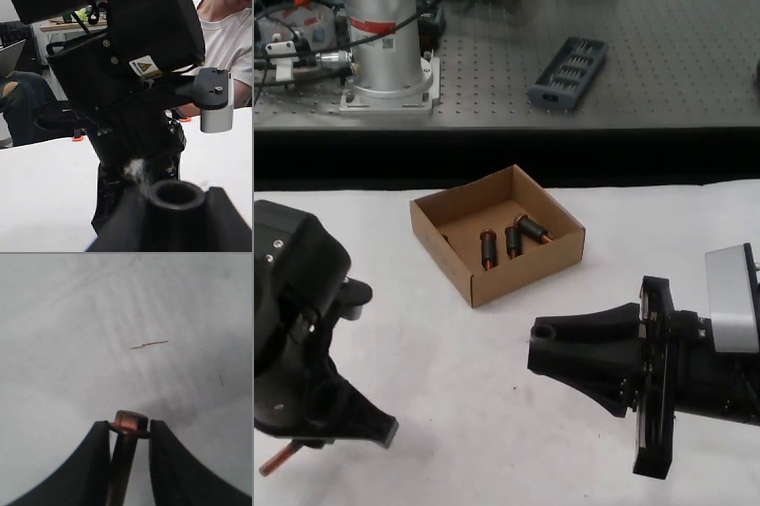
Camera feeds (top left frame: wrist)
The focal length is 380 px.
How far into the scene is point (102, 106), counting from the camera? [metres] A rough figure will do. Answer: 0.23 metres or so.
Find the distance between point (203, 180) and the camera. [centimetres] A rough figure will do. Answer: 48 centimetres, roughly.
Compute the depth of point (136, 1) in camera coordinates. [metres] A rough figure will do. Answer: Estimated at 0.21 metres.
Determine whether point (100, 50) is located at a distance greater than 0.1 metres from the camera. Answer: Yes
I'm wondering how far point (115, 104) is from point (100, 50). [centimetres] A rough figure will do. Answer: Estimated: 3 centimetres.
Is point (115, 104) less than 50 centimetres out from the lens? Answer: Yes
